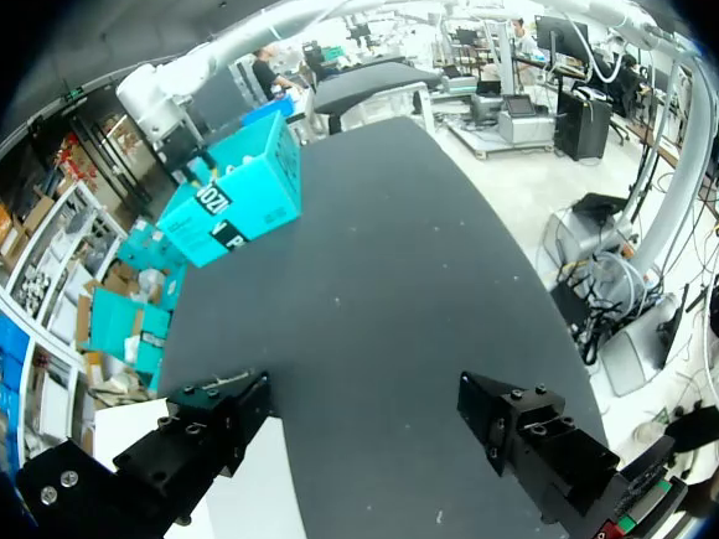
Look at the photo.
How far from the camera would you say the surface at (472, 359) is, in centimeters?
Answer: Around 26.2 cm
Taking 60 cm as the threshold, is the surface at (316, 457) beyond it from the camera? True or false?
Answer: False
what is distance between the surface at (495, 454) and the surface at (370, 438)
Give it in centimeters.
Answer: Around 21.8 cm
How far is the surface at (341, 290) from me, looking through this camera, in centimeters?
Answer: Around 37.8 cm
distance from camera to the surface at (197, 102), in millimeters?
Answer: Around 1296 mm
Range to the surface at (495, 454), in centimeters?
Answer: Around 6.4 cm
